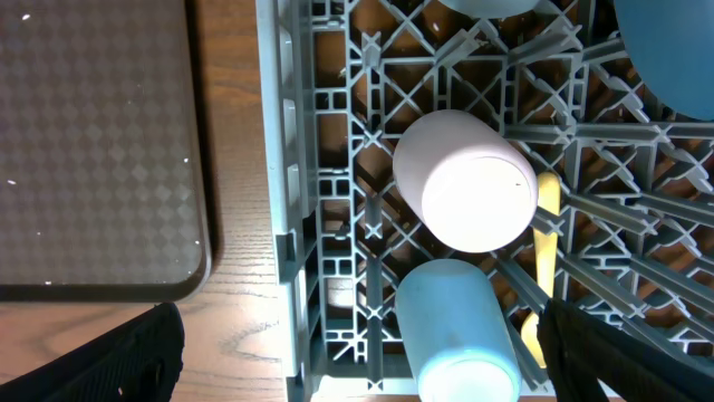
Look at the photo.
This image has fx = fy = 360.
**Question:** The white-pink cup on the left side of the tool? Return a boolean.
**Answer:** False

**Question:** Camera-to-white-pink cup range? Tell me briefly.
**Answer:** Looks like 172 mm.

